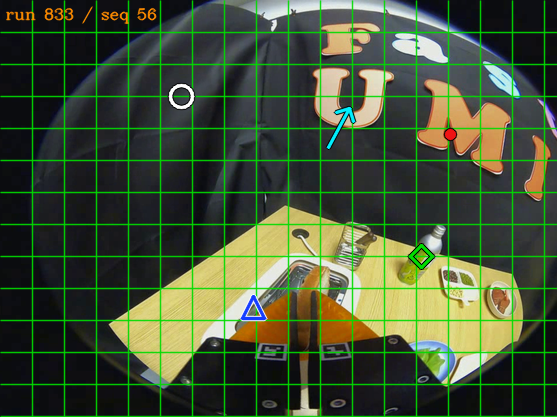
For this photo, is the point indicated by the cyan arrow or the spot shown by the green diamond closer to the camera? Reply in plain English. It's the spot shown by the green diamond.
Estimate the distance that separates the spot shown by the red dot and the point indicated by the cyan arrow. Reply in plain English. About 15.3 inches.
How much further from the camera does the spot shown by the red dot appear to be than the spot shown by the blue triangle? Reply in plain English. Looks like 7.9 inches.
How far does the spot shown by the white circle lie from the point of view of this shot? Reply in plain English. Roughly 18.0 inches from the viewpoint.
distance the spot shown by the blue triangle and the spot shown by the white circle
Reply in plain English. 26.9 inches
